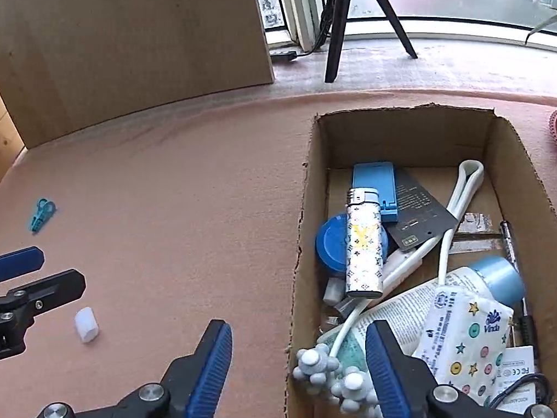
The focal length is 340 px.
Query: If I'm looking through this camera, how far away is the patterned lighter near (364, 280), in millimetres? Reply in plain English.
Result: The depth of the patterned lighter near (364, 280) is 200 millimetres.
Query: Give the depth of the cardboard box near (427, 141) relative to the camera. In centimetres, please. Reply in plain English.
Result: The z-distance from the camera to the cardboard box near (427, 141) is 27.5 centimetres.
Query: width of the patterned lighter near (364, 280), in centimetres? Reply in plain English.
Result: To grasp the patterned lighter near (364, 280), the gripper must open about 2.3 centimetres.
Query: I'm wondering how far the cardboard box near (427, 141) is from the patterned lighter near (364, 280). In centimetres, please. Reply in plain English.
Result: The straight-line distance between the patterned lighter near (364, 280) and the cardboard box near (427, 141) is 15.4 centimetres.
